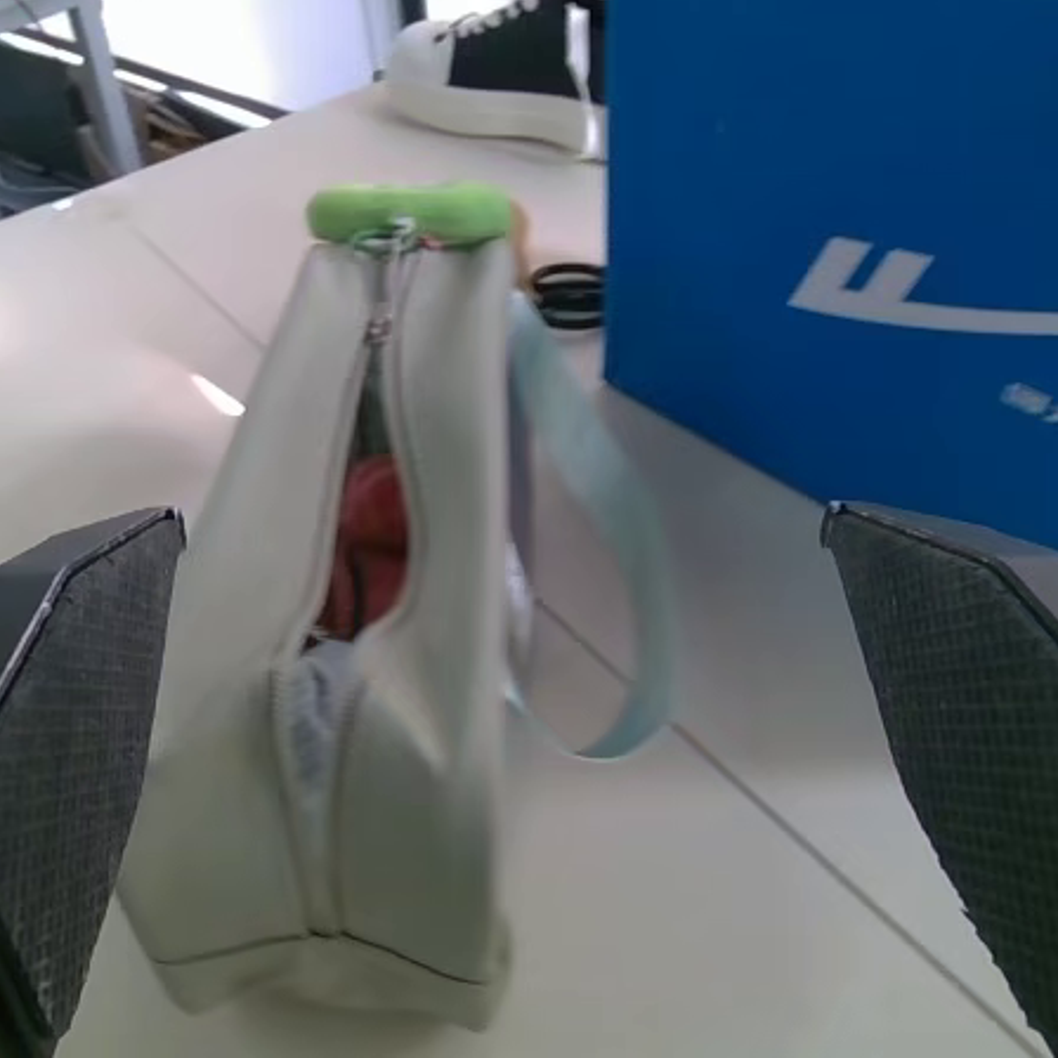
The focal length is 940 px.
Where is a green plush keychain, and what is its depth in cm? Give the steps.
Pixel: (468, 213)
Opposite edges: (308, 213), (513, 213)
Span in pixels = 513 - 308 = 205 px
Physical span: about 7.6 cm
Distance = focal length * physical span / span in pixels = 940 * 7.6 / 205 = 34.8 cm
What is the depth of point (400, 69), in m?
0.70
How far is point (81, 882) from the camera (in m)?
0.07
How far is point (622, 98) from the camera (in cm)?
36.7
